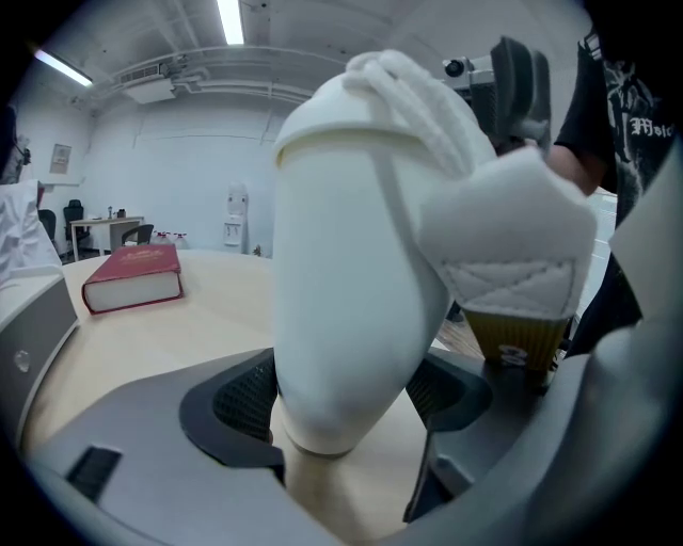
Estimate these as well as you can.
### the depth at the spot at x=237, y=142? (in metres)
around 1.89m

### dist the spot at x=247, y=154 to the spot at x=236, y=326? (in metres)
around 2.97m

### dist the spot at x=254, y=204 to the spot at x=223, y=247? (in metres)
around 0.83m

